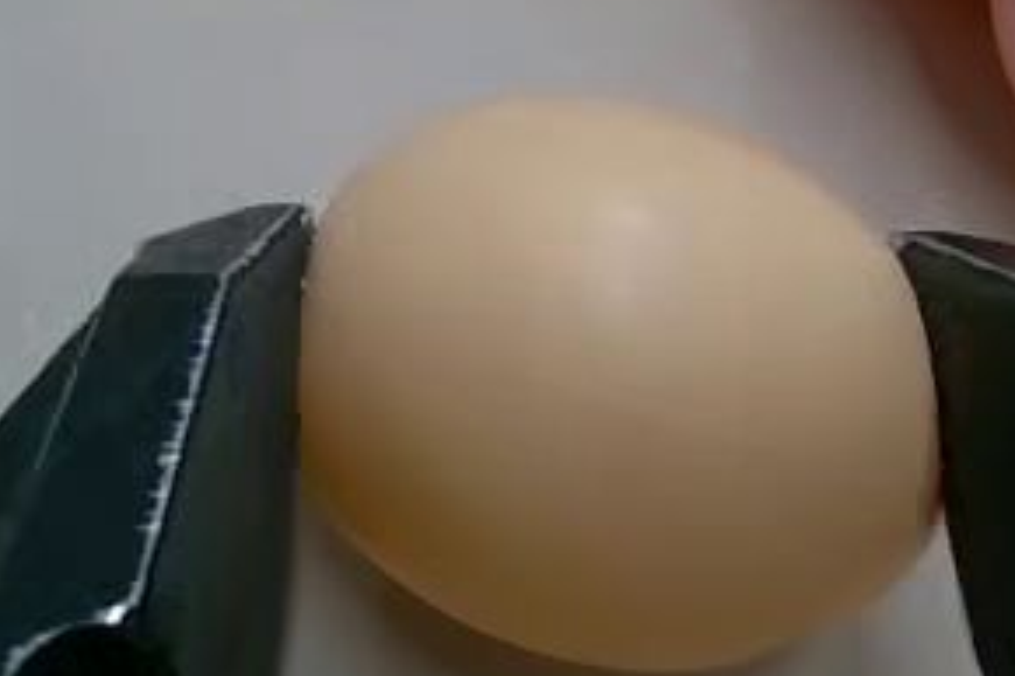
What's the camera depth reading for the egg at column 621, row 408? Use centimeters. 8.1
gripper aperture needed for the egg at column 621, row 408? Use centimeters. 4.1
